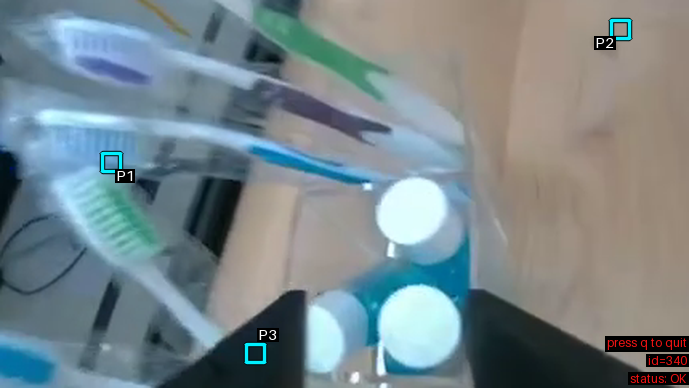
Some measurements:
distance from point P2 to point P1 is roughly 0.245 m
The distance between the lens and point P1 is 0.149 m.
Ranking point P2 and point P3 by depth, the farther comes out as point P2.
